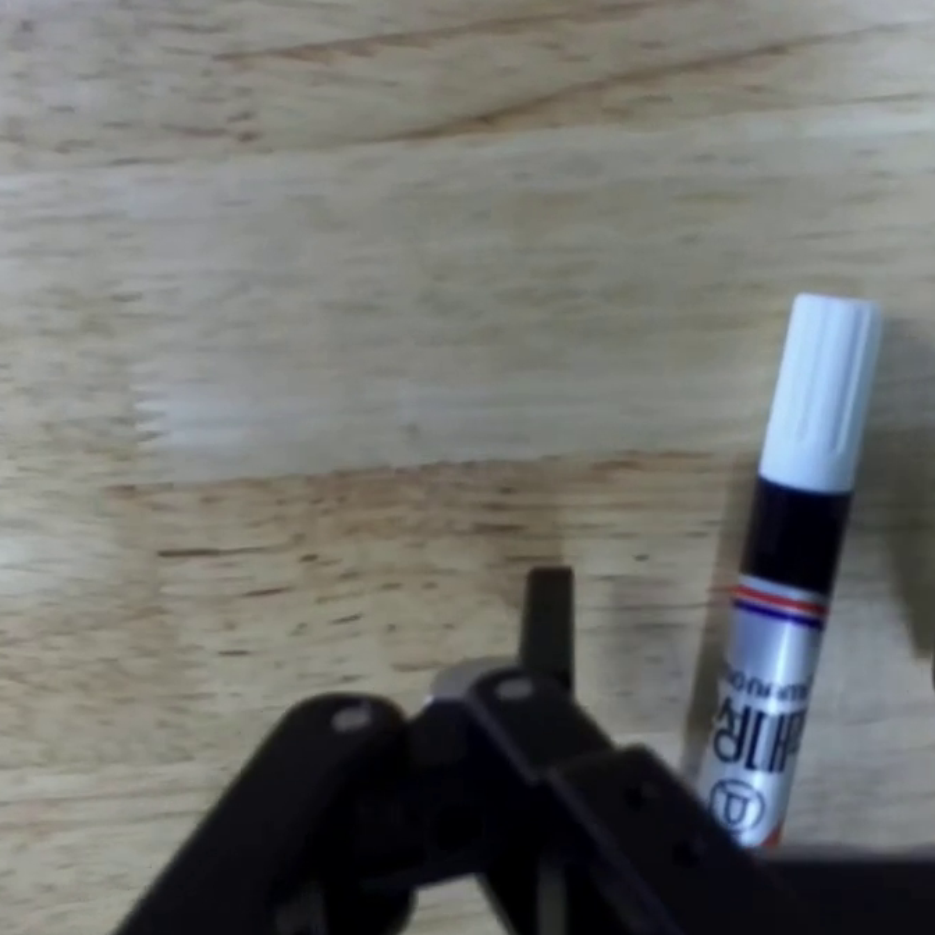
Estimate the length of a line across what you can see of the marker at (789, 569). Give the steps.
Actual size ≈ 1.4 cm
Edge pixels: (742, 560), (832, 579)
Size in pixels = sqrt((832 - 742)^2 + (579 - 560)^2) = 92 px
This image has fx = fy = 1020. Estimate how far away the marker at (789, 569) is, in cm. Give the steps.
Depth = focal length * actual size / size in pixels = 1020 * 1.4 / 92 = 15.5 cm
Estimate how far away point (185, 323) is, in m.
0.163
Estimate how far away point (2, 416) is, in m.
0.168
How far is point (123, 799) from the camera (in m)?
0.187
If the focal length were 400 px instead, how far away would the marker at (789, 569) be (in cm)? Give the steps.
Depth = focal length * actual size / size in pixels = 400 * 1.4 / 92 = 6.1 cm
